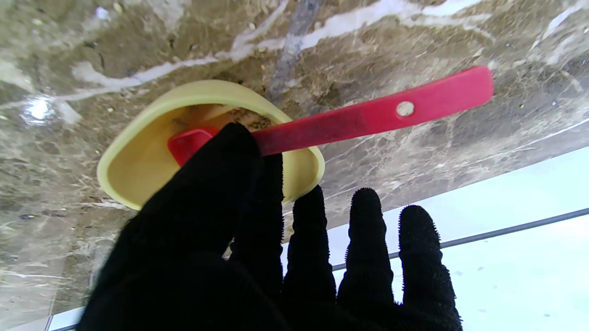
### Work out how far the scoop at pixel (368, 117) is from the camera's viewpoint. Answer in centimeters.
9.1 centimeters

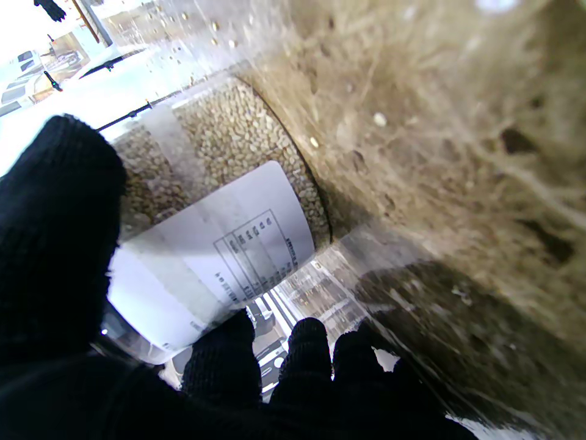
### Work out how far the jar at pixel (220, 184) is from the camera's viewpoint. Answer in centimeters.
9.9 centimeters

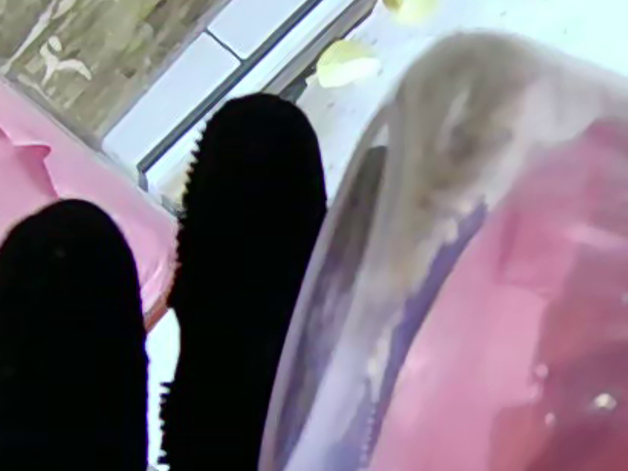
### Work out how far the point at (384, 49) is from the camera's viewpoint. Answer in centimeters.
65.5 centimeters

